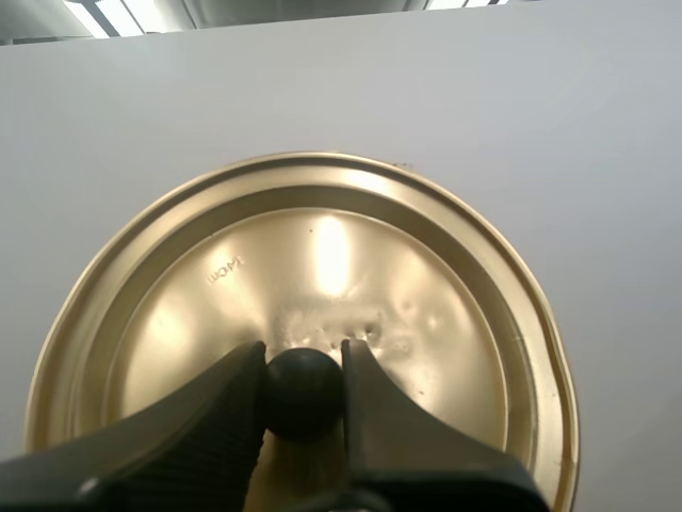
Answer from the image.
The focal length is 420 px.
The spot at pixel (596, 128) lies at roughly 17.3 inches from the camera.
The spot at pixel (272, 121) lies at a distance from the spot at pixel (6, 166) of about 10.2 inches.
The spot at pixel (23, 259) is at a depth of 15.3 inches.
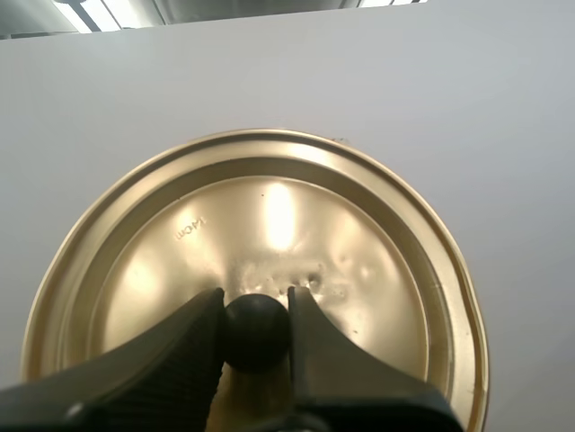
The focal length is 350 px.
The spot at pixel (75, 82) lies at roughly 16.1 inches from the camera.
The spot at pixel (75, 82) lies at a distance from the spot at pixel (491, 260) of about 21.2 inches.
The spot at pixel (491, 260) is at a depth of 16.3 inches.
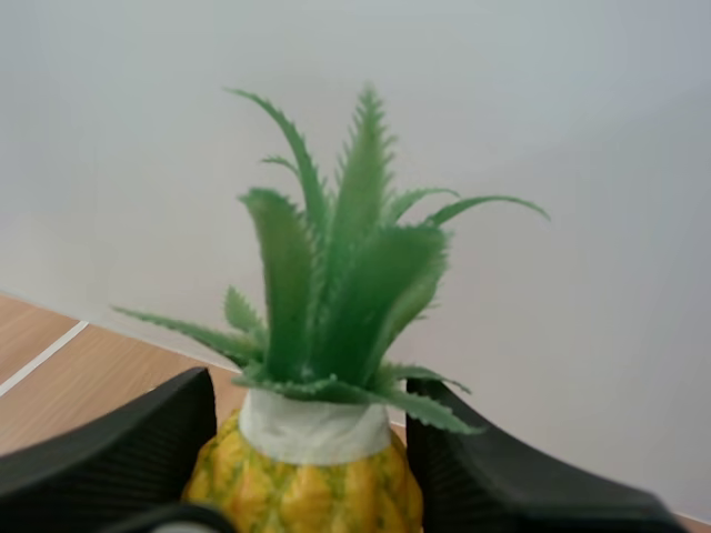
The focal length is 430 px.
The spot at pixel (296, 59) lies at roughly 9.8 inches from the camera.
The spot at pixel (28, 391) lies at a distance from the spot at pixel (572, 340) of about 19.4 inches.
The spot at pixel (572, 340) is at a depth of 12.0 inches.
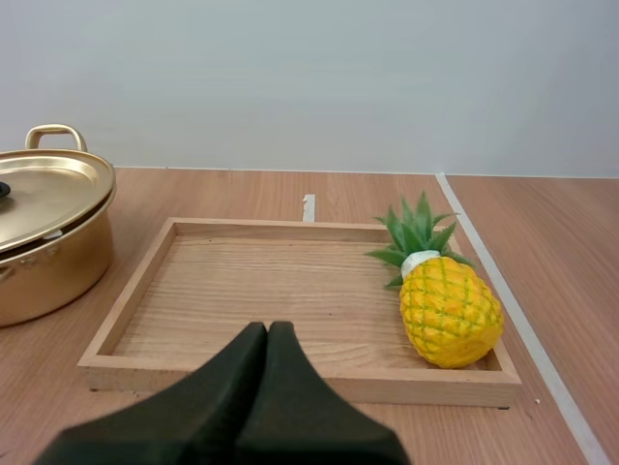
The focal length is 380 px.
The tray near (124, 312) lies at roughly 10.1 inches from the camera.
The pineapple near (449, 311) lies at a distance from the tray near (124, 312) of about 8.4 inches.
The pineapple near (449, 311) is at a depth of 8.2 inches.
